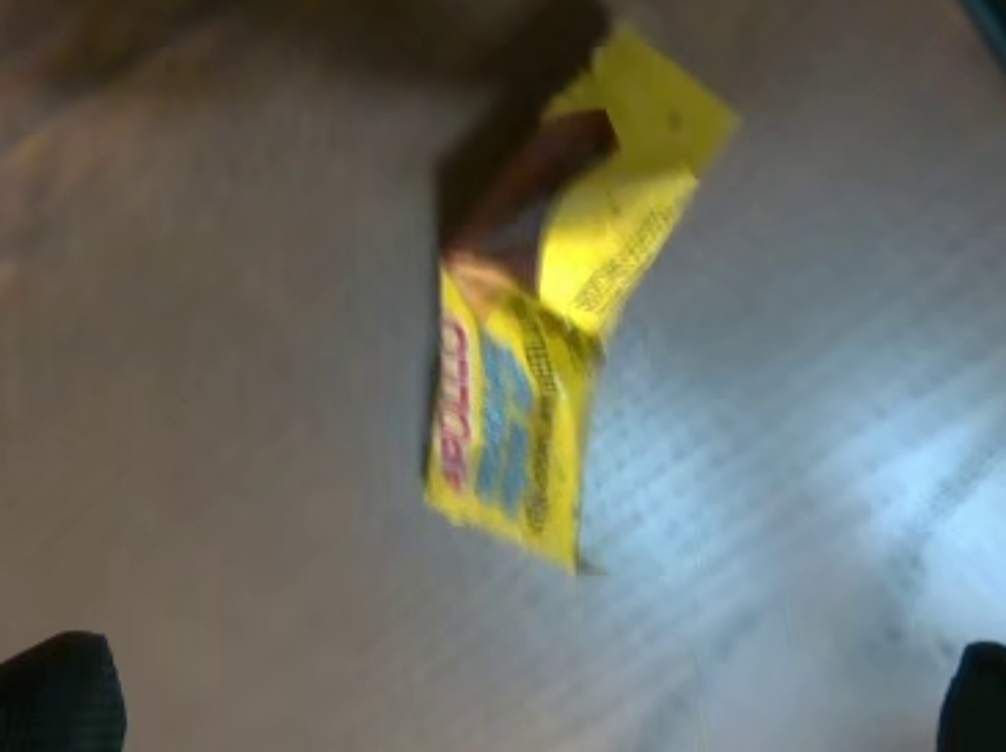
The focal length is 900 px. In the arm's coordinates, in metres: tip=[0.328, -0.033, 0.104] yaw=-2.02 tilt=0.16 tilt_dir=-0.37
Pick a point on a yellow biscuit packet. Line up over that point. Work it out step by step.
Yellow biscuit packet: at (547, 257)
Spot straight below the gripper: (526, 425)
Error right in the image ≈ 0.003 m
Error up in the image ≈ 0.033 m
Image right, in the arm's axes = (cos(yaw), sin(yaw)) = (cos(-2.02), sin(-2.02)) = (-0.434, -0.901)
Image up, in the arm's axes = (-sin(yaw), cos(yaw)) = (0.901, -0.434)
Move = error right * image right + error up * image up = 0.003 * (-0.434, -0.901) + 0.033 * (0.901, -0.434) = (0.028, -0.017) m
New position = tip + move = (0.328, -0.033) + (0.028, -0.017) = (0.356, -0.050) m
Distance to move = sqrt(0.028^2 + (-0.017)^2) = 0.033 m
Already lined up (within 0.02 m)? 0.033 >= 0.02, so no
